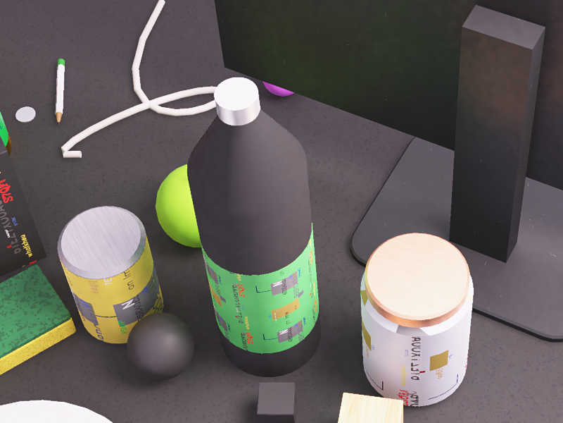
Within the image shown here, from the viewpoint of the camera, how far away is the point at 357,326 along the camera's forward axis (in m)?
1.122

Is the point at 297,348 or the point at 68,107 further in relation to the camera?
the point at 68,107

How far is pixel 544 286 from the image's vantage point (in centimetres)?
112.1

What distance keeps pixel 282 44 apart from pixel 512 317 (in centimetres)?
30.8

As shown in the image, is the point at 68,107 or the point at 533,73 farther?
the point at 68,107

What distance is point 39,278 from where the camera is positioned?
44.92 inches

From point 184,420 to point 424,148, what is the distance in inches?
13.86

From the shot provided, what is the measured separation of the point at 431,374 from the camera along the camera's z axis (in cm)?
102.3

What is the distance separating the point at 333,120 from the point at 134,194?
0.685 ft

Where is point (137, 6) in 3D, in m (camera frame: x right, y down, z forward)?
(-0.155, -0.220, 1.381)

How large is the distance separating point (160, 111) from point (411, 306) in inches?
16.47

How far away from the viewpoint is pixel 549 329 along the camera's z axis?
3.591 feet

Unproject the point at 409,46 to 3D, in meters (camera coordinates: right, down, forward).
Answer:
(0.102, -0.132, 1.029)

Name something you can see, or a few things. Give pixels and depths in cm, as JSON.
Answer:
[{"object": "can", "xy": [110, 271], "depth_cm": 104.1}, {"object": "cube", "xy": [276, 402], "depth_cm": 104.8}]

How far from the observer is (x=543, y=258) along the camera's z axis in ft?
3.736

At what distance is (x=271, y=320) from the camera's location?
3.364 feet

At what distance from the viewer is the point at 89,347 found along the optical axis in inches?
44.38

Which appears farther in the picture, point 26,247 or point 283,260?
point 26,247
